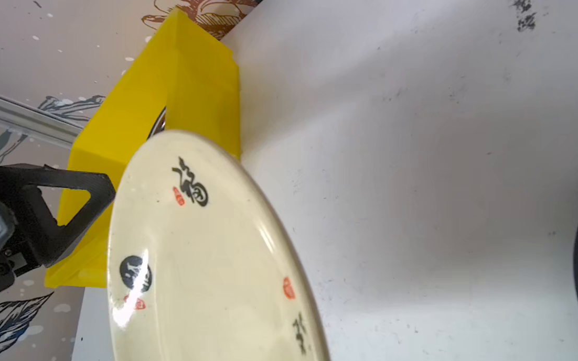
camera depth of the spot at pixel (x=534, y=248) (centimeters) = 18.8
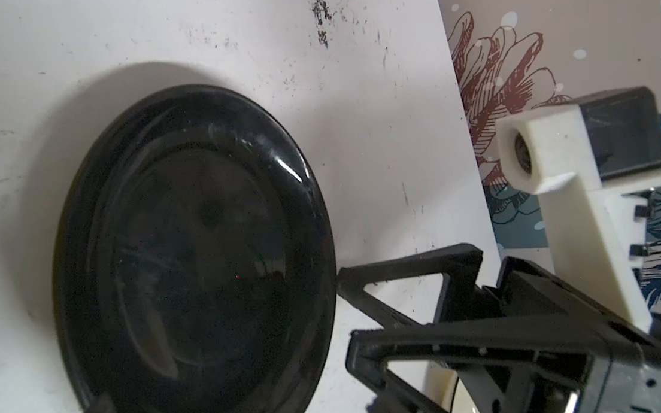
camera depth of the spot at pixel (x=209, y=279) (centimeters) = 16.9
